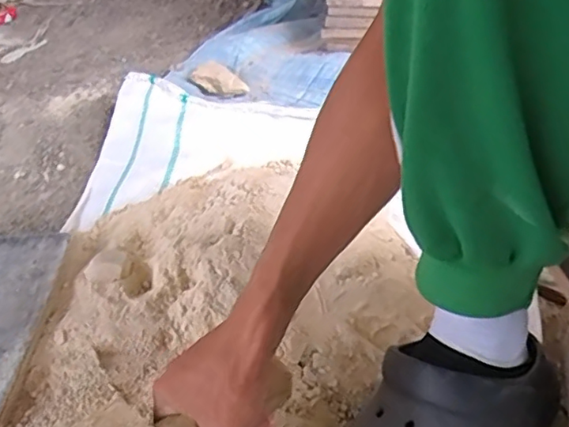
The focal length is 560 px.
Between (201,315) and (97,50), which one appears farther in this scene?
(97,50)

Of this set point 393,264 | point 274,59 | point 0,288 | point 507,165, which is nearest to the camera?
point 507,165

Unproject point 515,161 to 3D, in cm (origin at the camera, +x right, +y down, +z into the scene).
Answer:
(11.4, -2.7, 30.6)

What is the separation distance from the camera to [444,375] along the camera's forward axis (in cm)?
43.9

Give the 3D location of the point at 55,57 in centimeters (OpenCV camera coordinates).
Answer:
(-44.5, -30.4, 101.7)

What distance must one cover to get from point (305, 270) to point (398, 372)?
128 mm

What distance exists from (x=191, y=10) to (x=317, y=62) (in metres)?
0.37

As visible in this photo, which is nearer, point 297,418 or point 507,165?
point 507,165

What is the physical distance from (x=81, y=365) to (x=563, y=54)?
44.9 cm

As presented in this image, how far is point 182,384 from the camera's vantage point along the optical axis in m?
0.41

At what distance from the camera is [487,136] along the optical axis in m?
0.30

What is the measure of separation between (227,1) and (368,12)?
39.3 centimetres

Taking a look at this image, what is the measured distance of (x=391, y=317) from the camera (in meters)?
0.59

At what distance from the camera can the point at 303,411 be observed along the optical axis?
1.653 ft

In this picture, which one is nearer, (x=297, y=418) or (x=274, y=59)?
(x=297, y=418)

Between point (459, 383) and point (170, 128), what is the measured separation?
1.707 feet

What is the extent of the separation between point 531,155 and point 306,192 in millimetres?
157

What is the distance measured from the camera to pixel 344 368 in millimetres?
531

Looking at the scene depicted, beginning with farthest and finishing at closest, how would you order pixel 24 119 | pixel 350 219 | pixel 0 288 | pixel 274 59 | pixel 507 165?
pixel 274 59
pixel 24 119
pixel 0 288
pixel 350 219
pixel 507 165

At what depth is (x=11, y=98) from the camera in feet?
2.93

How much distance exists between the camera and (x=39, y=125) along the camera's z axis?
83.3cm

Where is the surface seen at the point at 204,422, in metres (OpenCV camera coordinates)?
(-0.058, 0.145, 0.394)

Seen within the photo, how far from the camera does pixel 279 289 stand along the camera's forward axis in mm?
404
